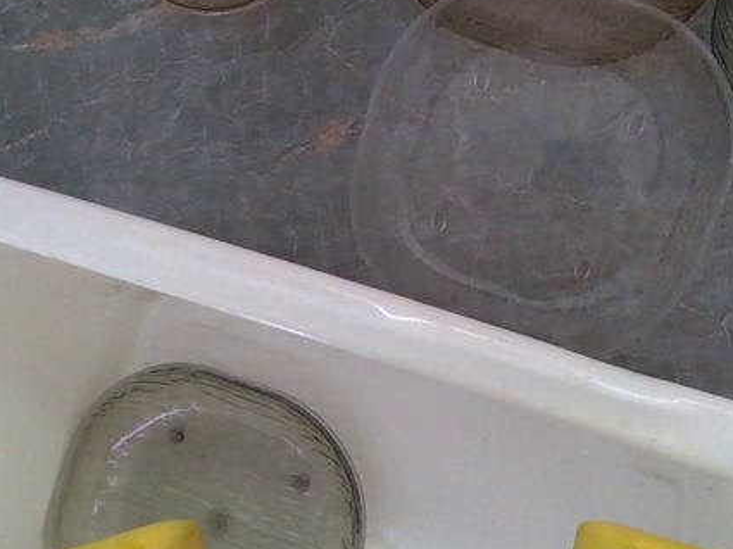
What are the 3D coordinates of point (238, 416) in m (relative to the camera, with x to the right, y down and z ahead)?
(-0.059, 0.066, 0.313)

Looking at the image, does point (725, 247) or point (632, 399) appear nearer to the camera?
point (632, 399)

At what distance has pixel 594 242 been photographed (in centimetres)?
28.9

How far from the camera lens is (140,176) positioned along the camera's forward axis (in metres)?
0.34

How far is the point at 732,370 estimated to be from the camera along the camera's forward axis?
10.72 inches

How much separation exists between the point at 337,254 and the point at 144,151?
11.5cm

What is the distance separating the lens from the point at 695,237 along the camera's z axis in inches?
10.99

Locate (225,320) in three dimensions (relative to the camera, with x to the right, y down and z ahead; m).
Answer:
(-0.068, 0.022, 0.325)

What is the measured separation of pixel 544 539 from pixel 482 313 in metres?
0.10

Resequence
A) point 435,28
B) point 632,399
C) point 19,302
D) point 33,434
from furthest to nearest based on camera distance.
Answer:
point 435,28 → point 33,434 → point 19,302 → point 632,399

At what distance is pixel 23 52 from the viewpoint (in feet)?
1.20

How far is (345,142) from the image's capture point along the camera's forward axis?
1.047 feet

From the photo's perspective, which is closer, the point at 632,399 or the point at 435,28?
the point at 632,399

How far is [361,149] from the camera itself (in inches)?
12.48

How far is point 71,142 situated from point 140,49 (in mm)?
60

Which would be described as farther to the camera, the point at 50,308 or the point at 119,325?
the point at 119,325

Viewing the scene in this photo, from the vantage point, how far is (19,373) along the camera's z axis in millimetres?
272

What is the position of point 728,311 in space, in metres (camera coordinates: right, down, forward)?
(0.151, 0.015, 0.274)

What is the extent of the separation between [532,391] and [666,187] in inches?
7.85

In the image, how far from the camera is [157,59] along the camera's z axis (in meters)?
0.35

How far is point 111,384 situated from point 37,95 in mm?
160

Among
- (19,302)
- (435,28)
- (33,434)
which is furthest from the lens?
(435,28)

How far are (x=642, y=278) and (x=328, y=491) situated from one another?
16.6 cm
